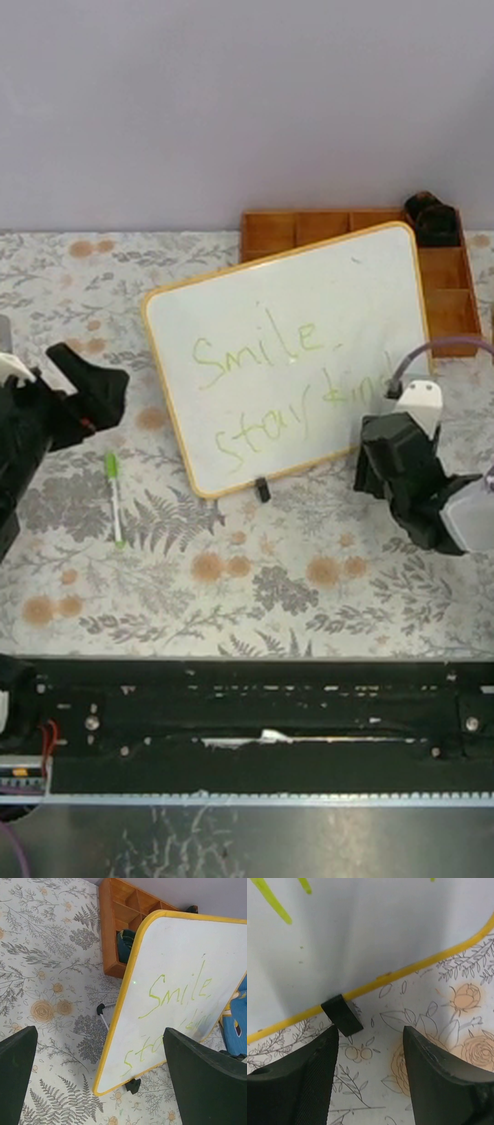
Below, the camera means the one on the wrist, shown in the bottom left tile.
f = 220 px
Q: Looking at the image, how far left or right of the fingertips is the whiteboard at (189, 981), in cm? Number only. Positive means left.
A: -12.2
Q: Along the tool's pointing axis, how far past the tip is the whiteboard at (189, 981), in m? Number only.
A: 0.145
